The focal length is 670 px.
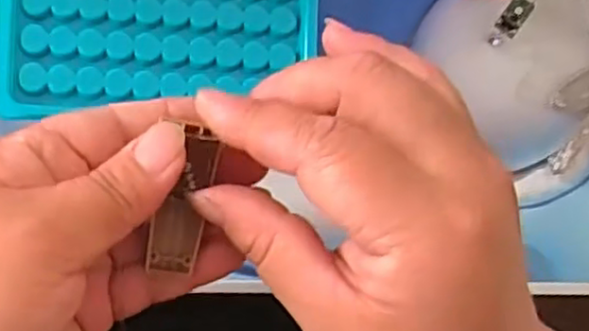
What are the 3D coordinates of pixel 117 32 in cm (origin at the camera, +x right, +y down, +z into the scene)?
(-7.3, -5.5, 27.7)

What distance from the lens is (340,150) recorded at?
0.185m

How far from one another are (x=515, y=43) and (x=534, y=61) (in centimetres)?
1.3

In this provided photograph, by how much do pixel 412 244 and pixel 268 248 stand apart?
4.4 cm

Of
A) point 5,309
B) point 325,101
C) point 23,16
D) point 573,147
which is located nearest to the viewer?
point 5,309

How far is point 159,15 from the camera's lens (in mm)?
284

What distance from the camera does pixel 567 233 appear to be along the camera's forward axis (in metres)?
0.356

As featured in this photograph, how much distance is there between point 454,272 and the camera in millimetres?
184

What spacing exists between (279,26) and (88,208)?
0.147 m

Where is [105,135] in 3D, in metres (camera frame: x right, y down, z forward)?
(-0.060, -0.010, 0.210)

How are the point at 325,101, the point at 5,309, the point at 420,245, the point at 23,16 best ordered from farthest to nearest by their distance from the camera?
the point at 23,16, the point at 325,101, the point at 420,245, the point at 5,309

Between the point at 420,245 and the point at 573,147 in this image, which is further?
the point at 573,147

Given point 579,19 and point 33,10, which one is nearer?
point 33,10

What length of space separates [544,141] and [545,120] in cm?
1.0

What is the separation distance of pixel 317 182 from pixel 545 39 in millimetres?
212

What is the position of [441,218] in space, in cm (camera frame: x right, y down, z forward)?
(3.6, 1.4, 18.2)

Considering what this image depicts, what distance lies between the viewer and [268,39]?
29.9cm

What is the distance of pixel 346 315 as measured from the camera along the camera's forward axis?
19.7 cm

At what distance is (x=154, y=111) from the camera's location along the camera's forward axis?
8.71 inches

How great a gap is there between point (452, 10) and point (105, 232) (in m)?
0.224

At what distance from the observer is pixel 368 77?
19.9cm

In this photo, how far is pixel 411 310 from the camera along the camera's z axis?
0.187 metres

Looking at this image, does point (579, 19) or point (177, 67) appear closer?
point (177, 67)
